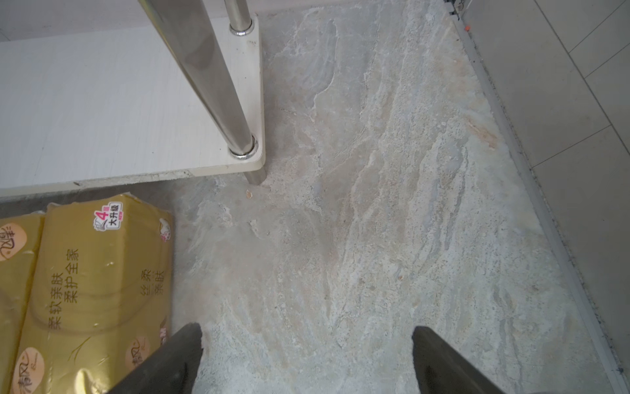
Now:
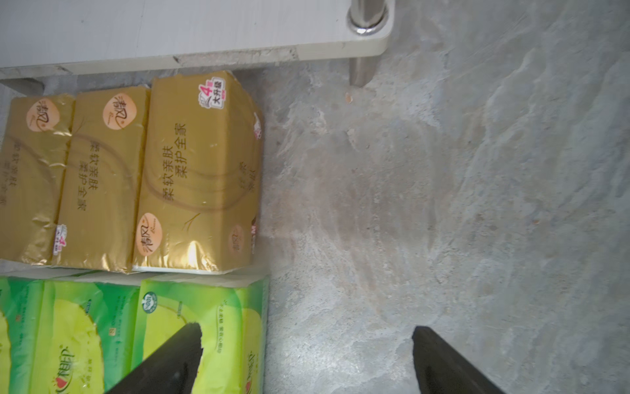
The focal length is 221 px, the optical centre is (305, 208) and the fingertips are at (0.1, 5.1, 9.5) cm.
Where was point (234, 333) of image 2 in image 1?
out of view
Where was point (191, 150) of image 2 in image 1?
[83, 274]
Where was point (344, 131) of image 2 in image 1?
[248, 222]
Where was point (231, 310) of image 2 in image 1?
out of view
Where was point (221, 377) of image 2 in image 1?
out of view
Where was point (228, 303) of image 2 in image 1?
out of view
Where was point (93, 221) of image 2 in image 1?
out of view
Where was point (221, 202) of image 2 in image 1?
[116, 320]
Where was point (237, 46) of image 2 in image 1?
[136, 171]
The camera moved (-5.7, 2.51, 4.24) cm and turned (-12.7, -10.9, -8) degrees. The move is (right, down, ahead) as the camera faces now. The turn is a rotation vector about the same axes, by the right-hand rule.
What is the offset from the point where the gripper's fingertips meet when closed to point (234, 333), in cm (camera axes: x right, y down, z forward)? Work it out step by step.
Match in image 1: out of view, so can't triangulate
Depth by eye ~ 16.5 cm
Right of the camera ~ -5.2 cm
Down from the camera ~ 8.7 cm
From the fingertips = (right, down, depth) - fingertips = (-5.2, 8.7, 16.5) - (0.1, 5.1, 9.5) = (-5.3, 3.6, 7.0) cm
If I closed now, would that point be between the fingertips? no
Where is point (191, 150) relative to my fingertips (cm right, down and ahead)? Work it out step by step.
Match in image 1: (83, 274)
Lens distortion: small, but non-square pixels can throw off triangulation
Depth by eye ~ 17.6 cm
Right of the camera ~ -9.1 cm
Down from the camera ~ -4.3 cm
From the fingertips = (right, down, depth) - fingertips = (-9.1, -4.3, 17.6) - (0.1, 5.1, 9.5) = (-9.2, -9.4, 8.1) cm
If I closed now, would that point be between the fingertips? no
